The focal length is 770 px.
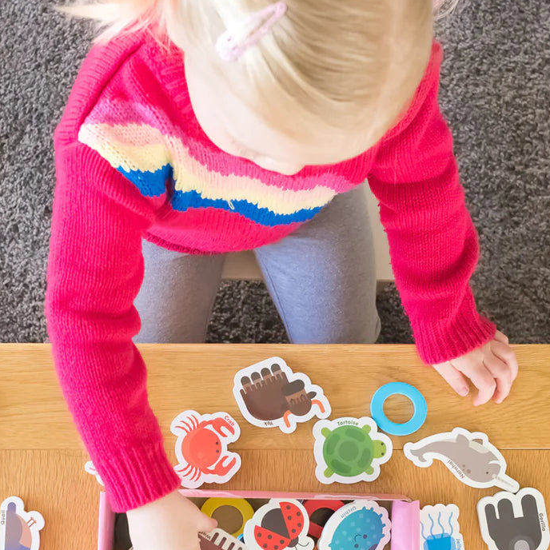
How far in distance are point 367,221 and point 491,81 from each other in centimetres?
50

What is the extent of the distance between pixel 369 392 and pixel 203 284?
0.29 metres

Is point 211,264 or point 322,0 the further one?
point 211,264

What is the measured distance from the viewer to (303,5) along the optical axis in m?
0.43

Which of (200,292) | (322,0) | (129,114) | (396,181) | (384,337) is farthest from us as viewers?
(384,337)

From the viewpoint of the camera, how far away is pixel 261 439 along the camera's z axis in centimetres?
65

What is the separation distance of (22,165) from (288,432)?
0.73 meters

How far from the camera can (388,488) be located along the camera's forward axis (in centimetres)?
65

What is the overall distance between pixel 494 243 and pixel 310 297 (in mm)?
439

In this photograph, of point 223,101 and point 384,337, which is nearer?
point 223,101

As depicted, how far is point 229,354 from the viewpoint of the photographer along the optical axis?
67cm

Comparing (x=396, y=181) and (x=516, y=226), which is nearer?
(x=396, y=181)

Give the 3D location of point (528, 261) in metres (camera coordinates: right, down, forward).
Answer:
(0.39, -0.02, 1.19)

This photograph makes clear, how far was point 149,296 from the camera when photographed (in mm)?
861

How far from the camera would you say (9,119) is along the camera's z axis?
120cm

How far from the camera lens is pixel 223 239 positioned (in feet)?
2.53

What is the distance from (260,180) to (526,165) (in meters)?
0.71

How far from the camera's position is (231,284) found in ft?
3.87

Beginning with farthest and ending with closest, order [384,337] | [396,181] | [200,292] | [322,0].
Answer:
[384,337]
[200,292]
[396,181]
[322,0]

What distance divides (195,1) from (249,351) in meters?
0.31

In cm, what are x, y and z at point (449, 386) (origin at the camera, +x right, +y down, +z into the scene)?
(15, 10, 67)

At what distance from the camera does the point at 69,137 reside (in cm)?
61

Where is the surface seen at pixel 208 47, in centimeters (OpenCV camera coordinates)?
(-4, -14, 47)
